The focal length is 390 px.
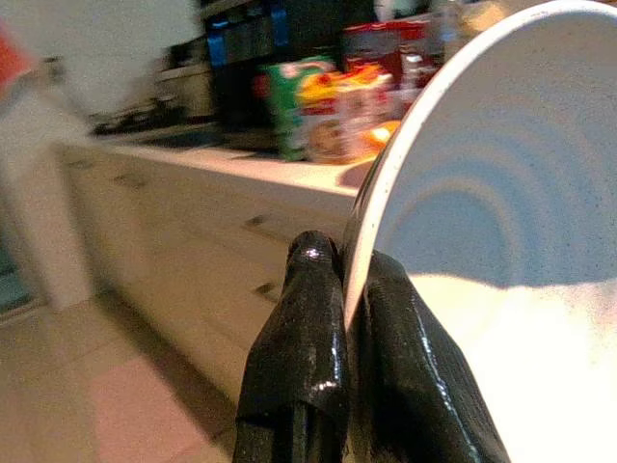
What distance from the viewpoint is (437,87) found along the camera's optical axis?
0.260 feet

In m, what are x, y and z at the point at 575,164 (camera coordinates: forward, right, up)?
(0.146, 0.097, 0.024)

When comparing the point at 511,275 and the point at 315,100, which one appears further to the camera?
the point at 315,100

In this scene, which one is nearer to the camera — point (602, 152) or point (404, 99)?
point (602, 152)

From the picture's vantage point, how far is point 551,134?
140mm

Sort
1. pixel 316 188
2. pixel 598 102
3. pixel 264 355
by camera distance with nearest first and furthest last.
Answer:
pixel 264 355, pixel 598 102, pixel 316 188

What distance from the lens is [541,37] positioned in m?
0.097

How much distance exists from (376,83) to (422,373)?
0.658 m

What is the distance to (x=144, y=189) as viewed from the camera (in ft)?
3.390

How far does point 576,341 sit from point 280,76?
605 mm

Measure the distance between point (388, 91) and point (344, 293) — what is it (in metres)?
0.668

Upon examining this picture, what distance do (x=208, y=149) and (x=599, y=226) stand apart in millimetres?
869

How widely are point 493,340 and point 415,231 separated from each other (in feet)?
0.187

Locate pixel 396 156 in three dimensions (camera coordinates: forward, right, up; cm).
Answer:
(7.7, 1.6, 1.4)

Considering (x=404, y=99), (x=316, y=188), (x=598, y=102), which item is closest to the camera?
(x=598, y=102)

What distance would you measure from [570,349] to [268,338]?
143mm

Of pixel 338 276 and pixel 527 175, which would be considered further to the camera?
pixel 527 175

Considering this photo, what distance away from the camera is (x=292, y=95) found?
657mm

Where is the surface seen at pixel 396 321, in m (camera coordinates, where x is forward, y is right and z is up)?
(0.065, 0.014, -0.015)

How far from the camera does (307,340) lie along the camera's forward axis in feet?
0.202

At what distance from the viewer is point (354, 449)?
0.241 feet

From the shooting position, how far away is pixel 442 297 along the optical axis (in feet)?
0.483

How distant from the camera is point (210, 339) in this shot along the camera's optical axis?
1061 mm
